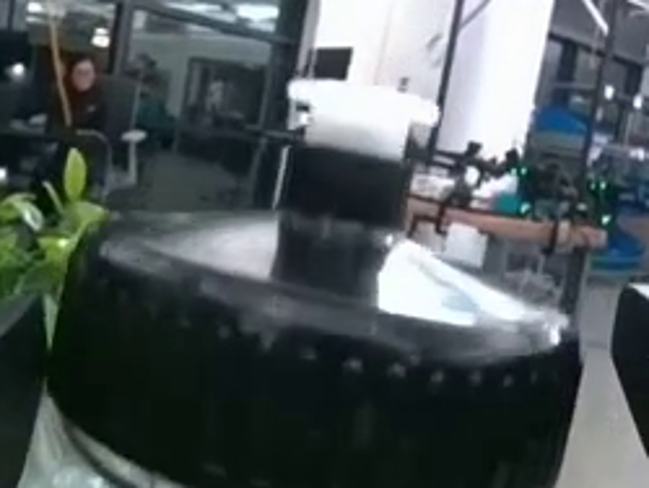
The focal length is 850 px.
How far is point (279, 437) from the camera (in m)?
0.09
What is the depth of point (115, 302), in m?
0.10
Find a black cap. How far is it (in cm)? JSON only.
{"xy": [359, 403], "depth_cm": 9.2}
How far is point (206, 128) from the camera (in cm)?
495.0
